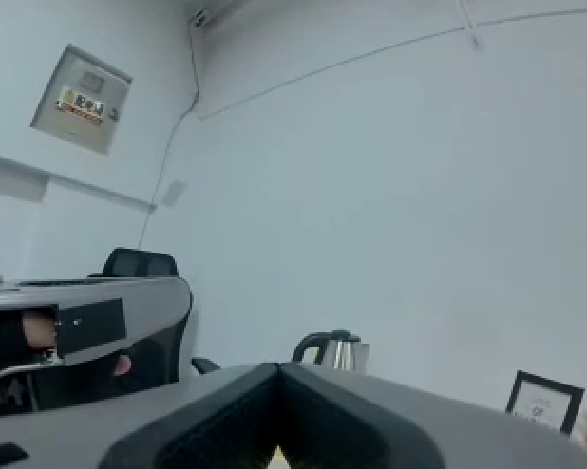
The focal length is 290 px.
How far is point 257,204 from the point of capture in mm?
1312

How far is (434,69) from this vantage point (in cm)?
95.3

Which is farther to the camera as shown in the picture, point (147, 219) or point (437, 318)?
point (147, 219)

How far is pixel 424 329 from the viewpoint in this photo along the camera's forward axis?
0.824m

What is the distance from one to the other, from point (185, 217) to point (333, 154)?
959mm

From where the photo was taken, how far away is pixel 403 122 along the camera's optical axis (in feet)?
3.264

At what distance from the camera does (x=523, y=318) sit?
678mm

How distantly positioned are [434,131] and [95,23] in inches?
76.33

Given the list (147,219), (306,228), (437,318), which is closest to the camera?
(437,318)

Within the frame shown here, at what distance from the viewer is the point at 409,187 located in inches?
37.04

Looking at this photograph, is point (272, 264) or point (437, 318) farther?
point (272, 264)

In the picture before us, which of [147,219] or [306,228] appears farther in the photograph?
[147,219]

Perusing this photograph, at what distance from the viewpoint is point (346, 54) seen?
1.194m

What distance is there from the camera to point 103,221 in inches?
55.07

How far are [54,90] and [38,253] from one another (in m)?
0.870

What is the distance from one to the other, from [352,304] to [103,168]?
1466 mm

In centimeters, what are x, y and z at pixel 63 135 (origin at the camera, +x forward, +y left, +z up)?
(119.8, 120.5, 52.0)

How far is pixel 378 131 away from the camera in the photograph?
1043 mm

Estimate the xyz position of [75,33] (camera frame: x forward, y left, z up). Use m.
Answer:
(1.165, 1.237, 1.159)

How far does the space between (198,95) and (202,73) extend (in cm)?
20.3

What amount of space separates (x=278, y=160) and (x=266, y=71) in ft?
1.984

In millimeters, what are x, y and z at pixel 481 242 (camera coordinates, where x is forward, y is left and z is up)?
(784, -563, -25)

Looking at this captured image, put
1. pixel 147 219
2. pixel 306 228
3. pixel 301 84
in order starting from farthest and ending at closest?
pixel 147 219
pixel 301 84
pixel 306 228
